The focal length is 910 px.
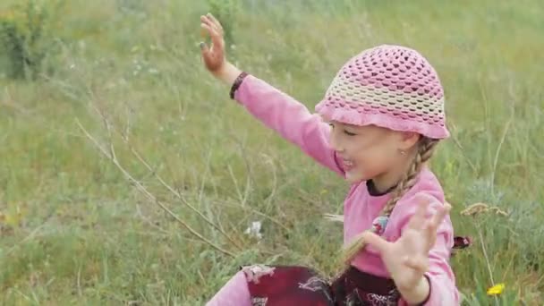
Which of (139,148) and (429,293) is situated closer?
(429,293)

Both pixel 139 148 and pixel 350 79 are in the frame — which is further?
pixel 139 148

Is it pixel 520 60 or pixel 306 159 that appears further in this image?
pixel 520 60

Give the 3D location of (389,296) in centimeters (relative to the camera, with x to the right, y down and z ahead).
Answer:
(28, 35, 220)

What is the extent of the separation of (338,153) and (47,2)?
13.2 ft

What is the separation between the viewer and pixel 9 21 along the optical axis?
17.2 feet

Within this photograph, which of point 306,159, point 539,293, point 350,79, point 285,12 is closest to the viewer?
point 350,79

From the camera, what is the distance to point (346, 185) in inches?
135

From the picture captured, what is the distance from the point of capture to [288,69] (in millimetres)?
5434

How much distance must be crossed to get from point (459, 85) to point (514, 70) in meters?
0.44

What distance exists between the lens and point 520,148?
374 cm

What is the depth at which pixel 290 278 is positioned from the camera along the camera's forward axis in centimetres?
242

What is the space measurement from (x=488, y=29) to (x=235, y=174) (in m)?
3.09

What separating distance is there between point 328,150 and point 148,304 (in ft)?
2.92

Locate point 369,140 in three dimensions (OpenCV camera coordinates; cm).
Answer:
(23, -3, 212)

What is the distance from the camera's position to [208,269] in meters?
3.15

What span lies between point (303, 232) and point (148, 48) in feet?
9.10

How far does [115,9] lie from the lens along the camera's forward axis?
6.60 metres

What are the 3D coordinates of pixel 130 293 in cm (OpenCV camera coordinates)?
(-47, 47, 302)

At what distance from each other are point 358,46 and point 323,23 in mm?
1279

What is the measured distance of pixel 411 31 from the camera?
6.04 meters

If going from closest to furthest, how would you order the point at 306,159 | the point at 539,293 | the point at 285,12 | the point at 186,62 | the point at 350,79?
the point at 350,79 → the point at 539,293 → the point at 306,159 → the point at 186,62 → the point at 285,12

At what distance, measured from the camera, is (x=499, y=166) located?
3.71 m
